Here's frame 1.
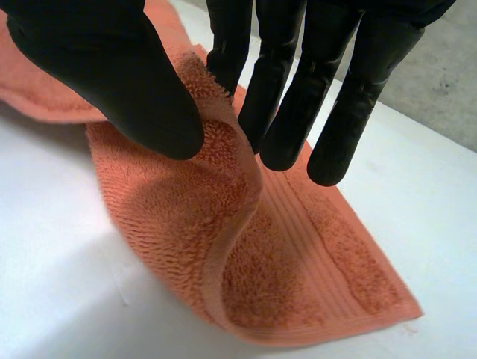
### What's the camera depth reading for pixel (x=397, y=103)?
Approx. 22.9 in

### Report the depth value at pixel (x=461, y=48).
Approx. 19.7 in

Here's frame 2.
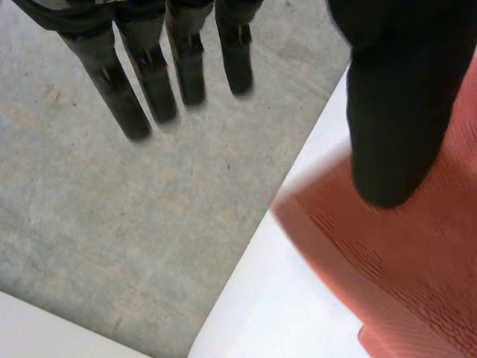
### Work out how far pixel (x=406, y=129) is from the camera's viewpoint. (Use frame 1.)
Approx. 19.9 in

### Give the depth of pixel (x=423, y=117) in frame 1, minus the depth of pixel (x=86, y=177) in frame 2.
2.9 in

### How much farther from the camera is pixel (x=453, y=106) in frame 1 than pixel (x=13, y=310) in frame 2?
2.9 in

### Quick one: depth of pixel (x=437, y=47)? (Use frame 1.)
Approx. 20.4 in

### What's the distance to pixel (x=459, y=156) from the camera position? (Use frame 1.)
Approx. 19.2 in

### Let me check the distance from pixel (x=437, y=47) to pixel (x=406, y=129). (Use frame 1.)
Approx. 6.4 in

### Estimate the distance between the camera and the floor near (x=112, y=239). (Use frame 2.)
Approx. 19.7 in

